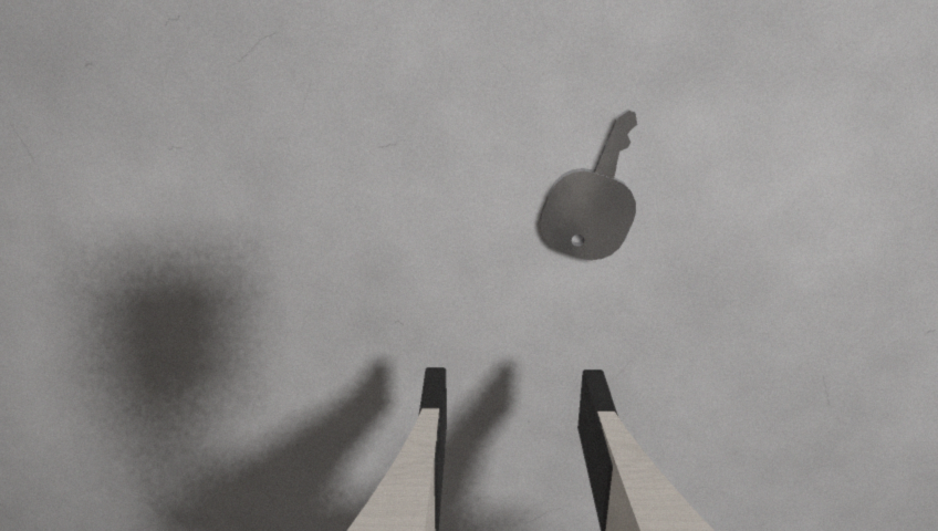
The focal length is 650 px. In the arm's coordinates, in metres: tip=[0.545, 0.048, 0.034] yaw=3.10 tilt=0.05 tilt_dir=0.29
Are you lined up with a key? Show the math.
Key: at (592, 201)
Going straight down, the gripper lands at: (514, 306)
Error right in the picture ≈ 0.022 m
Error up in the picture ≈ 0.038 m
Picture right, in the arm's axes = (cos(yaw), sin(yaw)) = (cos(3.10), sin(3.10)) = (-0.999, 0.042)
Picture up, in the arm's axes = (-sin(yaw), cos(yaw)) = (-0.042, -0.999)
Move = error right × picture right + error up × picture up = 0.022 × (-0.999, 0.042) + 0.038 × (-0.042, -0.999) = (-0.024, -0.037) m
New position = tip + move = (0.545, 0.048) + (-0.024, -0.037) = (0.521, 0.011) m
Length of the move = √((-0.024)² + (-0.037)²) = 0.044 m
Lined up (within 0.02 m)? 0.044 ≥ 0.02, so no
